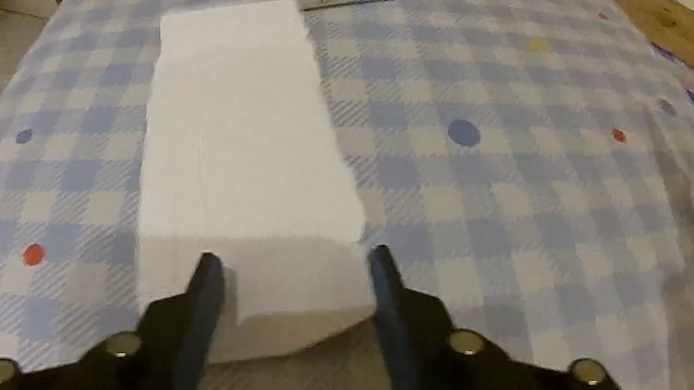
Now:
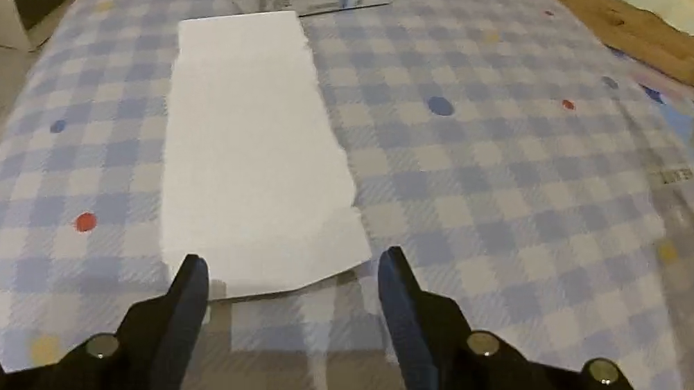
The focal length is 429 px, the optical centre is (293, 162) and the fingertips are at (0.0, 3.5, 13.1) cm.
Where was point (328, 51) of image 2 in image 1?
[336, 54]
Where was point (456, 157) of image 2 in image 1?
[473, 199]
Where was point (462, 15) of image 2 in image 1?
[502, 14]
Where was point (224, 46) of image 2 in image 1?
[215, 44]
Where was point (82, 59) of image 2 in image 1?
[62, 56]
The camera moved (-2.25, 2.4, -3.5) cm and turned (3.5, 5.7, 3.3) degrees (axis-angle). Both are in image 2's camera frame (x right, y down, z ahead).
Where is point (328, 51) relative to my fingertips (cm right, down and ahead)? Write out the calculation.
Match in image 1: (336, 54)
Lens distortion: small
Corrected for the turn = (336, 54) rotated by (-3.5, -5.7, -3.3) degrees = (287, 81)
Disparity in x = 287 - 328 = -41 px
Pixels from centre = 287 - 293 = -6 px
Depth = (focal length * move right - pixels from centre * move ahead) / disparity = (429 * (-2.25) - (-6) * (-3.5)) / (-41) = (-965.25 - 21) / (-41) = -986.25 / (-41) = 24.1 cm
Right of the camera ≈ 2.0 cm
Down from the camera ≈ -6.4 cm
Offset = (right, down, depth) - fingertips = (2.0, -6.4, 24.1) - (0.0, 3.5, 13.1) = (2.0, -9.9, 11.0) cm
Between the fingers? no
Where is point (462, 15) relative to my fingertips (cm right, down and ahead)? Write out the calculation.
Match in image 1: (502, 14)
Lens distortion: too large to triangulate
Estimated depth ≈ 28.9 cm
Right of the camera ≈ 12.6 cm
Down from the camera ≈ -11.0 cm
Offset = (right, down, depth) - fingertips = (12.6, -11.0, 28.9) - (0.0, 3.5, 13.1) = (12.6, -14.5, 15.8) cm
Between the fingers? no
